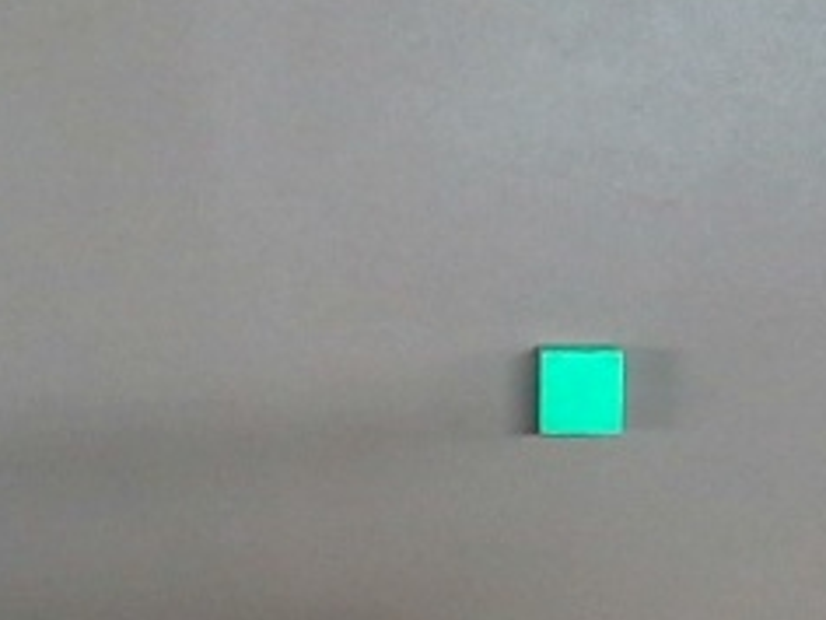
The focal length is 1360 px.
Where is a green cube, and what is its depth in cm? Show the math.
Location: (579, 380)
Edges: (581, 348), (581, 436)
Apparent size = 436 - 348 = 88 px
Physical size ≈ 3.7 cm
Depth = focal length · physical size / apparent size = 1360 · 3.7 / 88 = 57.2 cm
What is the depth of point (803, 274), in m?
0.606
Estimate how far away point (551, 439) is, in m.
0.621
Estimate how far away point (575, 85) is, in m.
0.587
